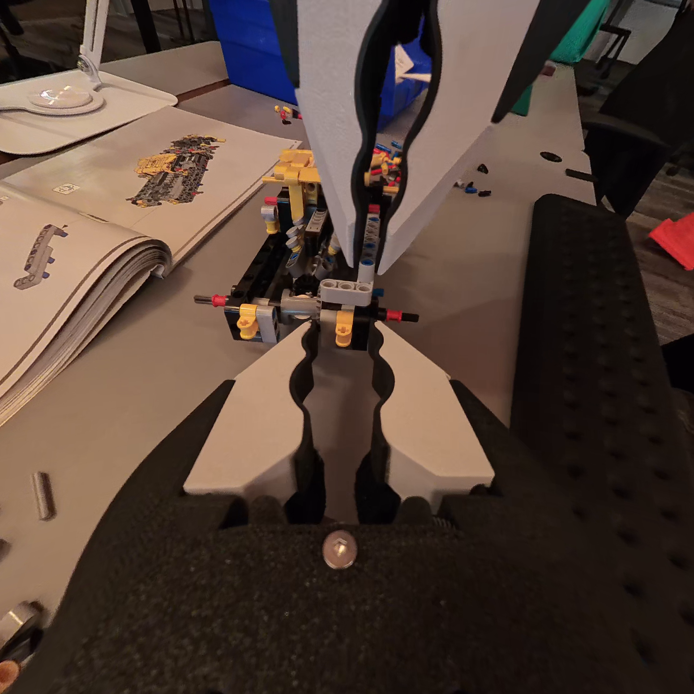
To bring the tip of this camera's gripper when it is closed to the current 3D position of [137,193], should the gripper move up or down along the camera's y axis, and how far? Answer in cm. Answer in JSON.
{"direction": "up", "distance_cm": 13.0}

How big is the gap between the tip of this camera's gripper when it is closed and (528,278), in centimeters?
21.3

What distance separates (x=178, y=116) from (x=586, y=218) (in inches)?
20.19

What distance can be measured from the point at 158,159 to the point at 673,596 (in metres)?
0.503

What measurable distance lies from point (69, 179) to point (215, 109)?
23.6 cm

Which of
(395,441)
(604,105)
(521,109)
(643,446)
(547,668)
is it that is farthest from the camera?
(604,105)

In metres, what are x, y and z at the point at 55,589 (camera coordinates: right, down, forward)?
(-0.122, 0.101, 0.122)

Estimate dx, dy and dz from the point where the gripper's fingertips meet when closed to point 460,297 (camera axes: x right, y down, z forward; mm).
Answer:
(99, -29, 101)

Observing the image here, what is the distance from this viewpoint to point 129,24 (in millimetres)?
2657

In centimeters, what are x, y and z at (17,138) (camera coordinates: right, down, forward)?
(-33.9, -21.5, 30.0)

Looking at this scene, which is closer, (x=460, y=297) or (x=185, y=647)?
(x=185, y=647)

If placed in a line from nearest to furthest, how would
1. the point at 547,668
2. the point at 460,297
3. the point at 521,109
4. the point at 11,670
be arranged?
the point at 547,668 < the point at 11,670 < the point at 460,297 < the point at 521,109

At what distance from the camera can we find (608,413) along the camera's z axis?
0.595 feet

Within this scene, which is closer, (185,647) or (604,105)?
(185,647)

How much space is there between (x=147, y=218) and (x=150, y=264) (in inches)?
2.94

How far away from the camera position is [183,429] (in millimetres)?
76

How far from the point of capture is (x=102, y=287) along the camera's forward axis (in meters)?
0.183

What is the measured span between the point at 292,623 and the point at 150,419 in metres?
0.160

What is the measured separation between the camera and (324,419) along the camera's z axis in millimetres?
177

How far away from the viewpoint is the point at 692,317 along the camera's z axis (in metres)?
1.407

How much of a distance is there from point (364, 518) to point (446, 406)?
3.92 inches

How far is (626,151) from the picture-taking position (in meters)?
0.746

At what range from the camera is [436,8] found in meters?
0.075

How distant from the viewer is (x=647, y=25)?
393.1cm

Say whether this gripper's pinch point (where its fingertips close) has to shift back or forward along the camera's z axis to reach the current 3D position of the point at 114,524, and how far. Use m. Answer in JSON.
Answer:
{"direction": "back", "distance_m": 0.096}

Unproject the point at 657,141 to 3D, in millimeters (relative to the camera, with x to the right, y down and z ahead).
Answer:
(735, -486, 689)

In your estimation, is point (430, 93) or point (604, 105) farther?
point (604, 105)
